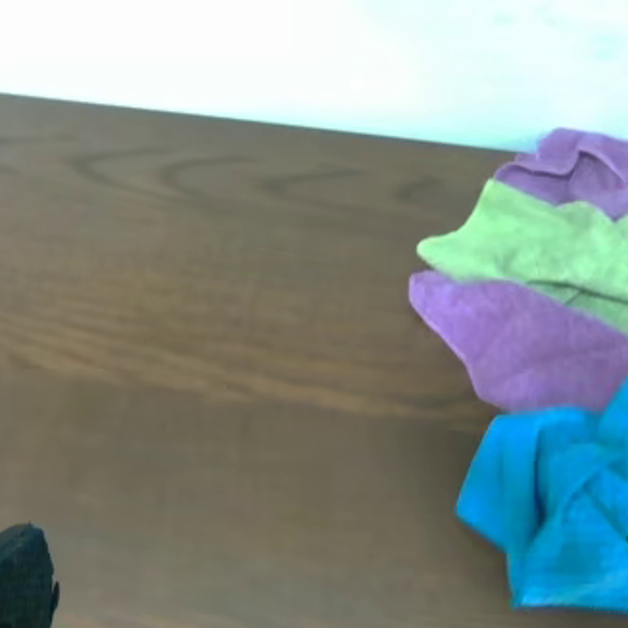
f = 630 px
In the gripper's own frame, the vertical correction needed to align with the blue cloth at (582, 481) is 15.6 cm down.
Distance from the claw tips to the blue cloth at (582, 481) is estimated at 31.0 cm.
